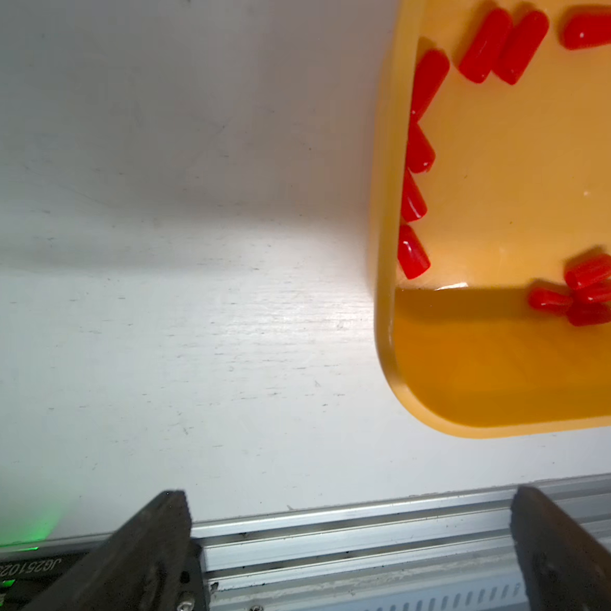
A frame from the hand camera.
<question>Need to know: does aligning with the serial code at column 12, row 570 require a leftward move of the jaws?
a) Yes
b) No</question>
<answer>a</answer>
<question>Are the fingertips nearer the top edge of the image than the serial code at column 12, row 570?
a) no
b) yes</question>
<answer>b</answer>
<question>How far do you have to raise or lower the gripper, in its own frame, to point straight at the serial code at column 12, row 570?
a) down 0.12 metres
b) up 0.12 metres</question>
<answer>a</answer>
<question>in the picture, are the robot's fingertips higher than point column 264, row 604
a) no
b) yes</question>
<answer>b</answer>
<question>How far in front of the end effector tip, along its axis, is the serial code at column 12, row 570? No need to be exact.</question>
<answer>0.05 metres</answer>
